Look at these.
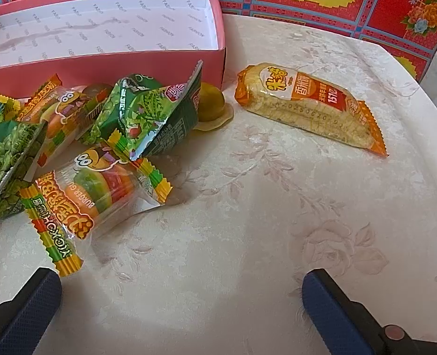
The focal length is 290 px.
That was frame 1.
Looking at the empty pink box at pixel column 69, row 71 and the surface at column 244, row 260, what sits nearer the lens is the surface at column 244, row 260.
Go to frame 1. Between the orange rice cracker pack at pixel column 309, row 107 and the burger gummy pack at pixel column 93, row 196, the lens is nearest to the burger gummy pack.
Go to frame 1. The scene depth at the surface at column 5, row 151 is 106 mm.
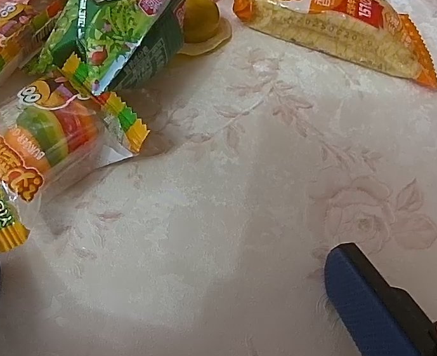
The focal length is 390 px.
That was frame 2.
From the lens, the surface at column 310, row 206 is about 130 mm away.
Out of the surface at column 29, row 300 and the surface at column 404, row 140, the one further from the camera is the surface at column 404, row 140.
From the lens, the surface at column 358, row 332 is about 94 mm away.
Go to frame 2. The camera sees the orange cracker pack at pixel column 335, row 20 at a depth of 153 mm.
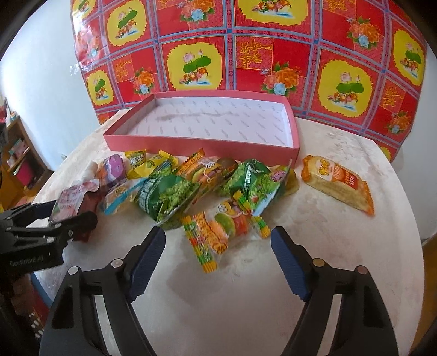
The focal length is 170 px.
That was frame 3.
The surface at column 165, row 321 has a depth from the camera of 89 mm.
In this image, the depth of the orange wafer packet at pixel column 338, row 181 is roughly 142 mm.
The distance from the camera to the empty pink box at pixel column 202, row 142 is 181 mm.
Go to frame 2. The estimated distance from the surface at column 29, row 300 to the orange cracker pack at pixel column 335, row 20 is 157 mm.
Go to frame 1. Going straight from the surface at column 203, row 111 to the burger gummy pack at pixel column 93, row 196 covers 79 mm.
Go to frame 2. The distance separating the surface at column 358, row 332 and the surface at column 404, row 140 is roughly 88 mm.
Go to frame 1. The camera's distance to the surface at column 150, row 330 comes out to 97 mm.
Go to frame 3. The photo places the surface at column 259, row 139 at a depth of 223 mm.
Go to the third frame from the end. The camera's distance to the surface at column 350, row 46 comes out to 275 mm.
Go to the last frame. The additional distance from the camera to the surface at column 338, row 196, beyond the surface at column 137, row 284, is 85 mm.
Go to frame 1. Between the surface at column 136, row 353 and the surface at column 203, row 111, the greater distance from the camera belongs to the surface at column 203, row 111.
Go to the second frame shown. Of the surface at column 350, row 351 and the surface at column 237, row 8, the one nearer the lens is the surface at column 350, row 351.
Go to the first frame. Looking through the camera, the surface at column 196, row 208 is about 132 mm away.
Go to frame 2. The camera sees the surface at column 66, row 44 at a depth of 121 mm.
